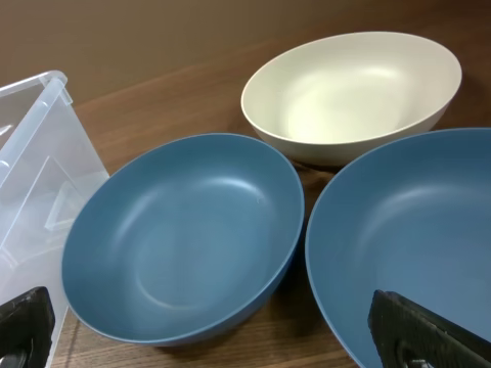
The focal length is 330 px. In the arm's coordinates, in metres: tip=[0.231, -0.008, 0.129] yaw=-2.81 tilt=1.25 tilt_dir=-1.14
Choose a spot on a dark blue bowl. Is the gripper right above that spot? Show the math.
Dark blue bowl: pixel (181, 240)
Where the gripper would land: below the image
Offset right in the image ≈ -0.079 m
Offset up in the image ≈ 0.138 m
Image right, in the arm's axes = (cos(yaw), sin(yaw)) = (cos(-2.81), sin(-2.81)) = (-0.946, -0.326)
Image up, in the arm's axes = (-sin(yaw), cos(yaw)) = (0.326, -0.946)
Move = offset right × image right + offset up × image up = -0.079 × (-0.946, -0.326) + 0.138 × (0.326, -0.946) = (0.120, -0.105) m
New position = tip + move = (0.231, -0.008) + (0.120, -0.105) = (0.351, -0.113) m
Distance to move = √(0.120² + (-0.105)²) = 0.159 m
Lined up (within 0.02 m)? 0.159 ≥ 0.02, so no
